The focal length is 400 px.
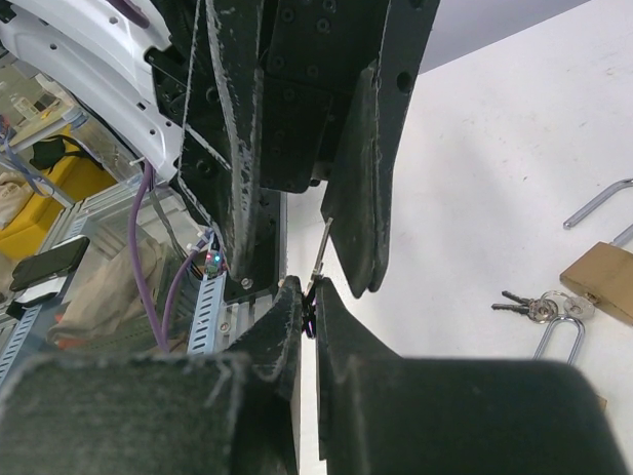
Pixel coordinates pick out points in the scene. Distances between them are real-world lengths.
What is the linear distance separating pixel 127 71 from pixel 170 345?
0.31 metres

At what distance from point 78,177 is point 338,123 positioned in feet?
9.41

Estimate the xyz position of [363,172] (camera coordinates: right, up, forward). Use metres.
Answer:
(0.017, 0.023, 0.141)

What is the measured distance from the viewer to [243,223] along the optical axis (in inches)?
4.68

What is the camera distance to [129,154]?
0.77 meters

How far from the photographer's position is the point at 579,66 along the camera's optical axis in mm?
477

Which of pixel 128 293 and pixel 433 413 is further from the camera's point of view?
pixel 128 293

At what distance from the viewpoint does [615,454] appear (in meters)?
0.03

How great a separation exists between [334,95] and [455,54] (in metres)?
0.60

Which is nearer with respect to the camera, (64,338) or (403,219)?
(403,219)

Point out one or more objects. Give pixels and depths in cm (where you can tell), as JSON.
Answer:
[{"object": "brass padlock", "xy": [605, 286], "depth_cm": 28.8}, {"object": "small silver key", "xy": [322, 248]}]

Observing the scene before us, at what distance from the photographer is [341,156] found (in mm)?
166

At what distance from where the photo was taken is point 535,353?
0.29m

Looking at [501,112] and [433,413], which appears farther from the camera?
[501,112]

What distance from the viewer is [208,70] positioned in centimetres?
15.2

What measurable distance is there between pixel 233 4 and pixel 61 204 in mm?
2659

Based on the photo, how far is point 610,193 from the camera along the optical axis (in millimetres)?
350

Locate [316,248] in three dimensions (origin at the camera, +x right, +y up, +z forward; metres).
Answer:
(0.000, -0.013, 0.465)
